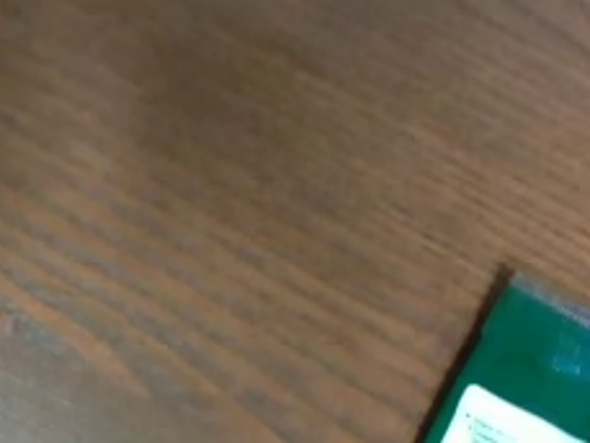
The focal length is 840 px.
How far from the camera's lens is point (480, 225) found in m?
0.356

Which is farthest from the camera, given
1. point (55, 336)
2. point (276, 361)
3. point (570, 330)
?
point (570, 330)

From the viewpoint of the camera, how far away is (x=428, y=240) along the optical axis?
350mm

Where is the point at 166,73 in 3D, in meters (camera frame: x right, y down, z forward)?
(-0.051, -0.058, 0.332)

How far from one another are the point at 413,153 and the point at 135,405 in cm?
14.7

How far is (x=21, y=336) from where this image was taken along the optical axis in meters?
0.305

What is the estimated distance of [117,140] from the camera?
1.063 ft

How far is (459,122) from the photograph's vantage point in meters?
0.359

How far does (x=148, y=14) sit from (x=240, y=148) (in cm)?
6.4

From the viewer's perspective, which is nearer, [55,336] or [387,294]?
[55,336]

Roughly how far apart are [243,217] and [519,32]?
0.437ft

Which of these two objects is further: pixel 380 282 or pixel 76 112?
pixel 380 282

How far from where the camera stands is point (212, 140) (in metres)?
0.334

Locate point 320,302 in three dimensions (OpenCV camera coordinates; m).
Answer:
(0.009, 0.032, 0.336)

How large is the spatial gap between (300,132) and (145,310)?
9.2cm

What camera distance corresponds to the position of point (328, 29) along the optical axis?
0.351 meters

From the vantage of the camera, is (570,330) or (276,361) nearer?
(276,361)

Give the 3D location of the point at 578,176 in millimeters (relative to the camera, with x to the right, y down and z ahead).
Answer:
(108, -16, 369)

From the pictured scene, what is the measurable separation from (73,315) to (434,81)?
169mm

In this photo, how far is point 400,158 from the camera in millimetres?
352

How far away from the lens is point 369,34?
13.97 inches

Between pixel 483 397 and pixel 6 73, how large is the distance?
0.221 m

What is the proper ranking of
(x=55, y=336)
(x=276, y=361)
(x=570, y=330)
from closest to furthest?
(x=55, y=336), (x=276, y=361), (x=570, y=330)
